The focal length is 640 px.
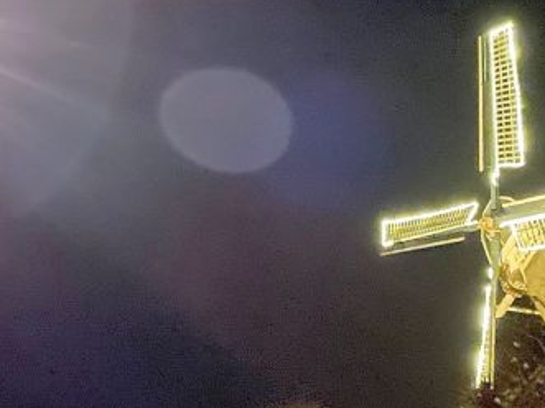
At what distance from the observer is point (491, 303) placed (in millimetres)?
14398

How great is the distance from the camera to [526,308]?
50.5 feet

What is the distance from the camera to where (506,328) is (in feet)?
51.2

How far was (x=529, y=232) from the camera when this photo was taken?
44.2 ft

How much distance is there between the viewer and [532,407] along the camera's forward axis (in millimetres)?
10653

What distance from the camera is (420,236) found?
16.8 meters

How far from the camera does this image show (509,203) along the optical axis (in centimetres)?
1436

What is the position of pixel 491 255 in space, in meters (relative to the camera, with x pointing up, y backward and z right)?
(-1.20, -14.36, 5.22)

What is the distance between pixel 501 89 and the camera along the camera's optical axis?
46.4 ft

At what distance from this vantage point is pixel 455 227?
15.7 metres

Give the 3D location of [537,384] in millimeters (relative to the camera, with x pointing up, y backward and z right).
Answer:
(-3168, -10849, 4758)
